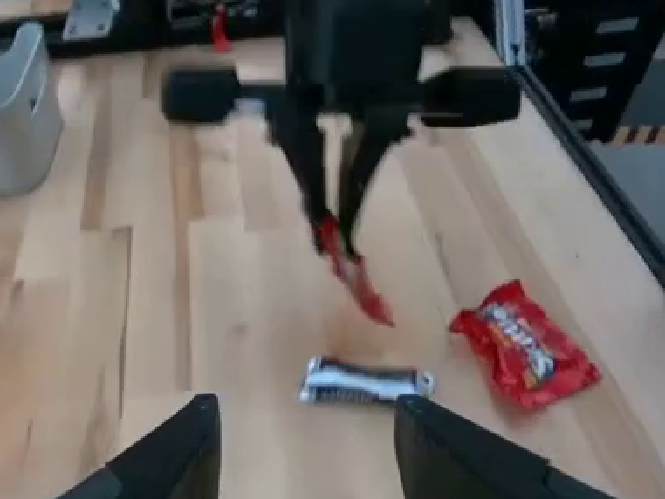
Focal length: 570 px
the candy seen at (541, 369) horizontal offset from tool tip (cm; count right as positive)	+16
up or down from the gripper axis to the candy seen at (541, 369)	down
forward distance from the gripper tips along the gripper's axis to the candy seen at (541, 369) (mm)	206
